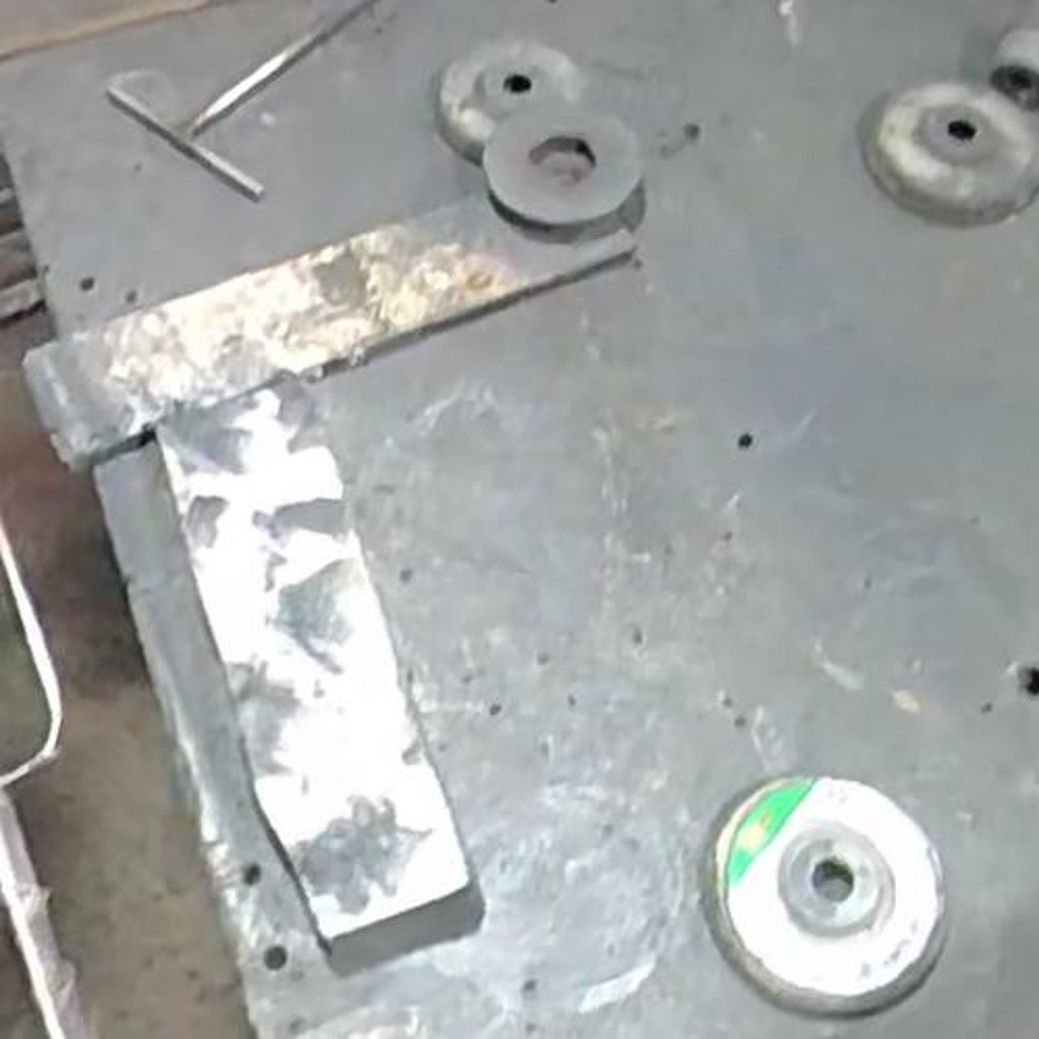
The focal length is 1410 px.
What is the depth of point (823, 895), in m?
0.497
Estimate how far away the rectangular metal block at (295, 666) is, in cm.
53.9
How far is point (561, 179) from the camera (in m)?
0.635
